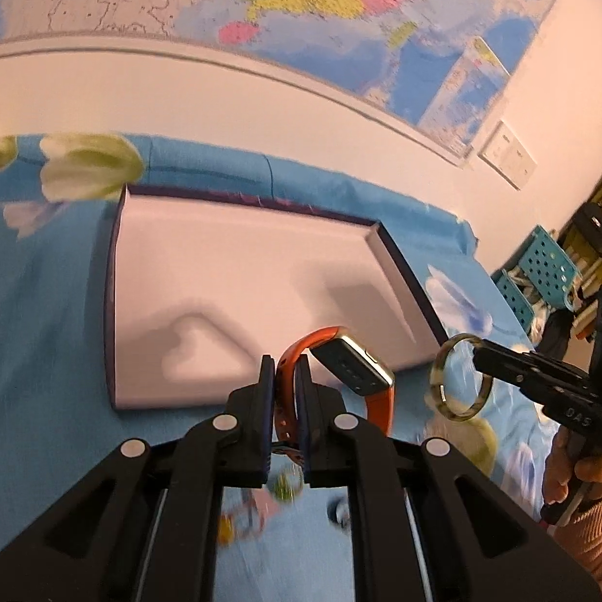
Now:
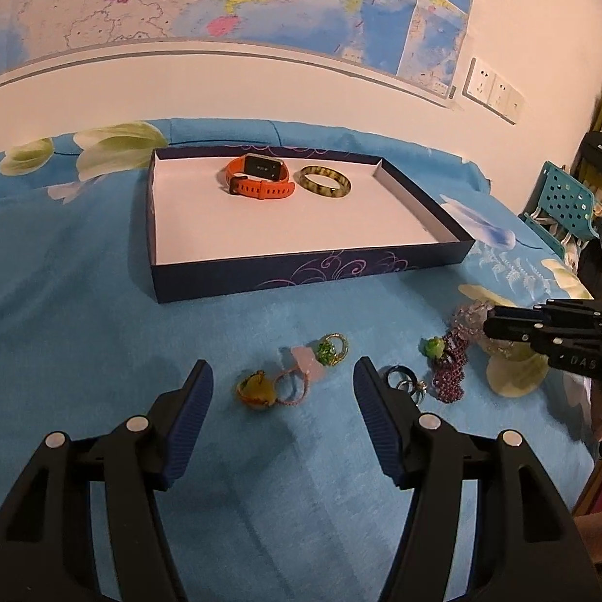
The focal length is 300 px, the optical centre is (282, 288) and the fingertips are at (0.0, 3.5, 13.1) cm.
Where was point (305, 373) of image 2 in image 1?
[262, 511]
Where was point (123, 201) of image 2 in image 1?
[83, 247]
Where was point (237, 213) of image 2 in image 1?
[210, 283]
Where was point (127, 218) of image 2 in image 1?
[85, 273]
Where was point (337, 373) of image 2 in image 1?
[292, 509]
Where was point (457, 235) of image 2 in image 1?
[434, 331]
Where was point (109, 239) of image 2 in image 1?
[64, 304]
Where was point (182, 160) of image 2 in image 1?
[157, 201]
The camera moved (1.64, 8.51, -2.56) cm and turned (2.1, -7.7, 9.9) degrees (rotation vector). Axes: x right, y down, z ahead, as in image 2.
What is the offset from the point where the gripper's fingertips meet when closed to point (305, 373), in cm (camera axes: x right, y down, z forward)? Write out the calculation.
In image 1: (262, 511)
Lens distortion: too large to triangulate
Estimated depth ~ 15.6 cm
Right of the camera ~ 1.2 cm
Down from the camera ~ 4.6 cm
Offset = (right, down, depth) - fingertips = (1.2, 4.6, 15.6) - (0.0, 3.5, 13.1) = (1.2, 1.1, 2.5) cm
Would the fingertips close on that exact spot? no
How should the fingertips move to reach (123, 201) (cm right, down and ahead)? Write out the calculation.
In image 1: (83, 247)
Lens distortion: too large to triangulate
Estimated depth ~ 24.3 cm
Right of the camera ~ -14.8 cm
Down from the camera ~ -8.0 cm
Offset = (right, down, depth) - fingertips = (-14.8, -8.0, 24.3) - (0.0, 3.5, 13.1) = (-14.8, -11.5, 11.2) cm
Would the fingertips close on that exact spot? no
